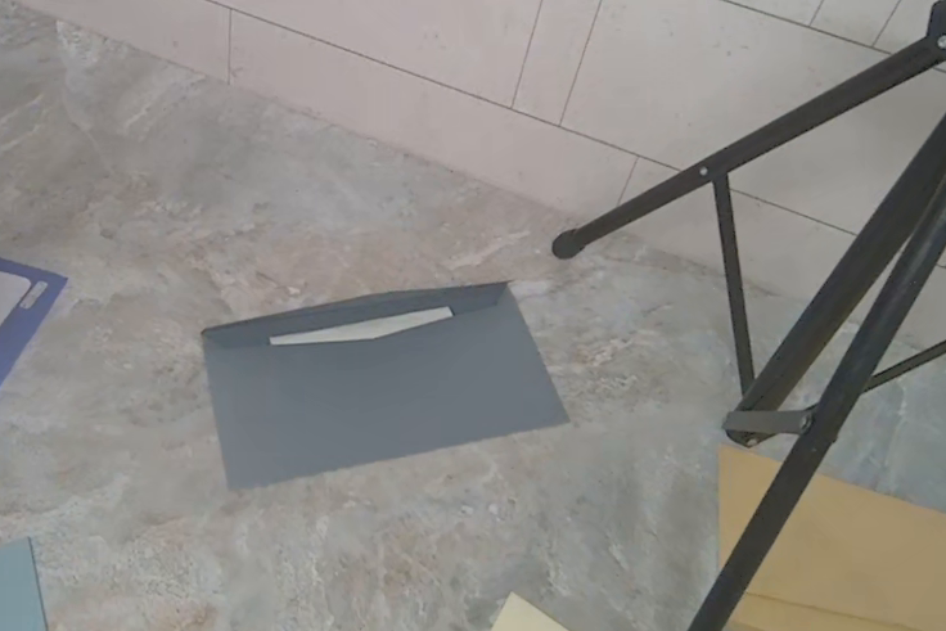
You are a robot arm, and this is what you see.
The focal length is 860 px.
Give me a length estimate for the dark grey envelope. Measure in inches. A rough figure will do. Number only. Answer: 9
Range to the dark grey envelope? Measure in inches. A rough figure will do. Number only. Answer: 22
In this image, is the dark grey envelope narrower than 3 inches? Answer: no
